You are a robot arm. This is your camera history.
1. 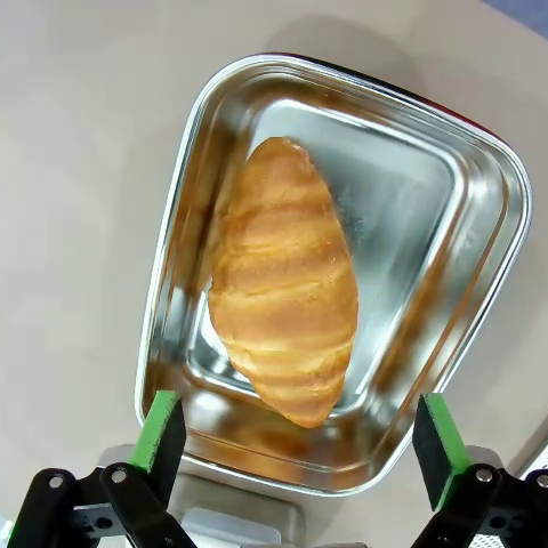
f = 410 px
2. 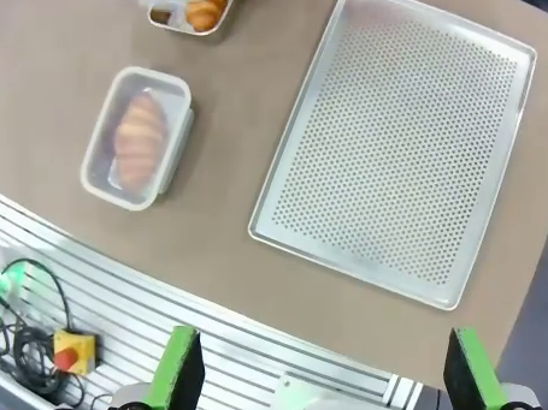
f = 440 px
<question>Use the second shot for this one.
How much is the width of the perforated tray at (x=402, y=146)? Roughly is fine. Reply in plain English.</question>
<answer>Best guess: 31 cm.</answer>
